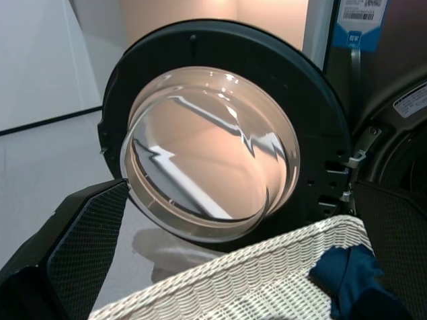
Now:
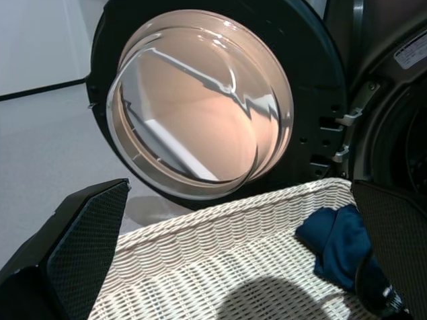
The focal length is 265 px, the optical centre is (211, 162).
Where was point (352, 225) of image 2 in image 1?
[365, 266]
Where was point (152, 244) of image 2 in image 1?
[171, 297]
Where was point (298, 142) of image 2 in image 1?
[306, 184]
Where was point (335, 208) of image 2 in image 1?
[345, 246]
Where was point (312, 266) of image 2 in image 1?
[328, 310]
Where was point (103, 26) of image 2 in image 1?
[115, 80]
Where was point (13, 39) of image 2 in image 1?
[21, 76]
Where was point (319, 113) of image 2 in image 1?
[324, 157]
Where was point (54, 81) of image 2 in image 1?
[59, 113]
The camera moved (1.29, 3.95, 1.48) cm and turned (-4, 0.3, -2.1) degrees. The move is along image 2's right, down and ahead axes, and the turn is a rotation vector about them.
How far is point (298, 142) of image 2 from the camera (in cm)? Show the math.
Same point in image 1: (306, 184)
Lens distortion: small
Corrected for the turn = (306, 184) rotated by (4, -0.3, 2.1) degrees = (304, 169)
Disparity in y = 169 - 142 = 27 px
Pixels from centre = 169 - 162 = 7 px
Depth = (focal length * move down - pixels from centre * move ahead) / disparity = (265 * 3.95 - 7 * 1.48) / 27 = (1046.75 - 10.36) / 27 = 1036.39 / 27 = 38.4 cm
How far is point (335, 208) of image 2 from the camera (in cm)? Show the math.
Same point in image 1: (345, 246)
Lens distortion: small
Corrected for the turn = (345, 246) rotated by (4, -0.3, 2.1) degrees = (338, 231)
Disparity in y = 231 - 208 = 23 px
Pixels from centre = 231 - 162 = 69 px
Depth = (focal length * move down - pixels from centre * move ahead) / disparity = (265 * 3.95 - 69 * 1.48) / 23 = (1046.75 - 102.12) / 23 = 944.63 / 23 = 41.1 cm
